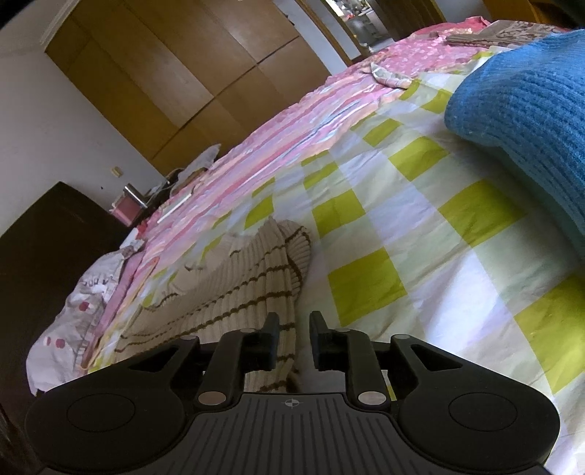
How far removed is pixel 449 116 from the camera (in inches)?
6.94

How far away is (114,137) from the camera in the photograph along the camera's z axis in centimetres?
183.0

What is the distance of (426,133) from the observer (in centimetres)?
27.6

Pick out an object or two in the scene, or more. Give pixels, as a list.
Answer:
- blue knit garment (523,110)

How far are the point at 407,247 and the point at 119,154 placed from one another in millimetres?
2354

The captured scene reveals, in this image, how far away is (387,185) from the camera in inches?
10.57

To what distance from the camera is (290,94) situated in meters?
1.893

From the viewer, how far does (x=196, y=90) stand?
1.789 meters

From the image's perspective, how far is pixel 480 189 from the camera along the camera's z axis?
7.12 inches

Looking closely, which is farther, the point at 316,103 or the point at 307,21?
the point at 307,21

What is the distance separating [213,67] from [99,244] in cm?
152.9

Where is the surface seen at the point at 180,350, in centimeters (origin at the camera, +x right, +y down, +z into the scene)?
(-3.5, 3.1, 7.7)

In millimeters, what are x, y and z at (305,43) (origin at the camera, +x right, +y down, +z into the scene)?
(91, -1609, 1642)

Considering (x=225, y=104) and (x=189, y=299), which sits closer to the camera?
(x=189, y=299)

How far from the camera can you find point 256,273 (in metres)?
0.266

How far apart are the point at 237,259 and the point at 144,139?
227.8cm

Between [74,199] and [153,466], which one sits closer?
[153,466]

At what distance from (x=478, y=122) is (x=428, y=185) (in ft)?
0.319
